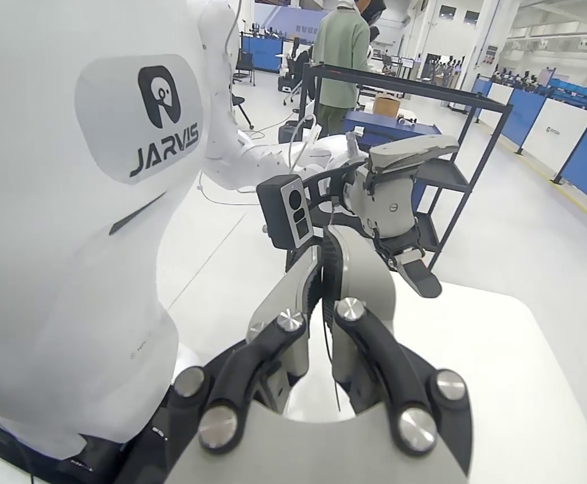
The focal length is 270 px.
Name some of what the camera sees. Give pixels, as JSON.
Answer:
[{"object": "thin black zip tie", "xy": [335, 381]}]

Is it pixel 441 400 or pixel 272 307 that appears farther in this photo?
pixel 272 307

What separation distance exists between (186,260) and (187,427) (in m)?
1.730

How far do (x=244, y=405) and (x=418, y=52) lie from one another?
23.507ft

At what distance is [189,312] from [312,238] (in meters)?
1.278

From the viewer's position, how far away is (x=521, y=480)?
1.229 feet

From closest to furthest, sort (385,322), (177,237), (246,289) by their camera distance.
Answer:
(385,322), (246,289), (177,237)

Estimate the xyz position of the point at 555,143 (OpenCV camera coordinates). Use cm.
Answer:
(405.2, -152.7, 368.1)

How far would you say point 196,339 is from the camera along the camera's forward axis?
1.257 metres

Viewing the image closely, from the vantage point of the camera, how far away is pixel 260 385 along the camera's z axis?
0.074m

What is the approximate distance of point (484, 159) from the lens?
1.000 metres

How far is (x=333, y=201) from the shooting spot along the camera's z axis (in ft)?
1.019

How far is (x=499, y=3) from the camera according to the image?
12.814 feet

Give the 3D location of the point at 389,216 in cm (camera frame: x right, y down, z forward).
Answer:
(9.4, -2.6, 25.0)

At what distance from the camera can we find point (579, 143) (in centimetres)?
323.8

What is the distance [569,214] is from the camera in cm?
285.3

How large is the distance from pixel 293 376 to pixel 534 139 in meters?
5.998

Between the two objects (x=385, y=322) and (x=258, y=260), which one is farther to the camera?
(x=258, y=260)
